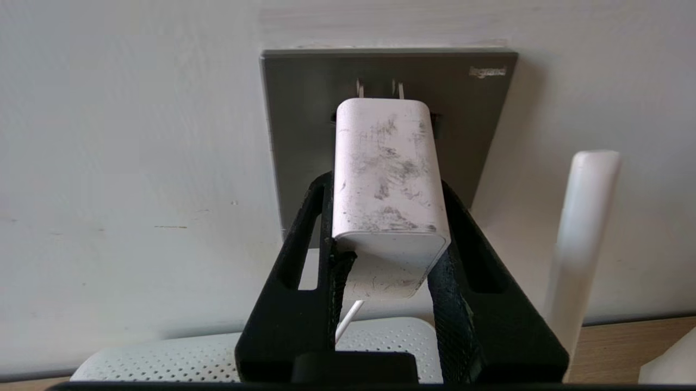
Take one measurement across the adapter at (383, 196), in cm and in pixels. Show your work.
True span ≈ 3.0 cm
Opposite edges: (333, 205), (442, 187)
Span in the image = √((442 - 333)² + (205 - 187)²) = 110 px
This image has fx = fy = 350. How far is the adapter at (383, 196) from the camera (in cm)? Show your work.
Depth = focal length × true span / span in the image = 350 × 3.0 / 110 = 9.5 cm
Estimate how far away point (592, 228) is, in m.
0.114
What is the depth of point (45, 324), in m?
0.202
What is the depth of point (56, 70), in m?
0.119
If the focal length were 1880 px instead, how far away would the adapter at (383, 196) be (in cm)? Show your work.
Depth = focal length × true span / span in the image = 1880 × 3.0 / 110 = 51.3 cm
